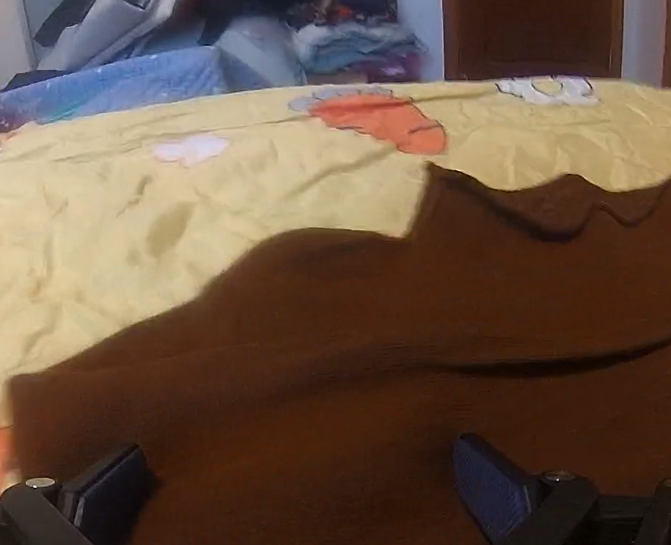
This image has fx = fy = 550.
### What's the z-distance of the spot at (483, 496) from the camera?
119 millimeters

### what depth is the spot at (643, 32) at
2040 millimeters

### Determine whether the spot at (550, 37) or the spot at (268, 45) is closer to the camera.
the spot at (268, 45)

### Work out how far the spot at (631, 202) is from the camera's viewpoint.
272 millimeters

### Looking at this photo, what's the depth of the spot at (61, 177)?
356 millimeters

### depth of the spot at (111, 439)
147 millimeters

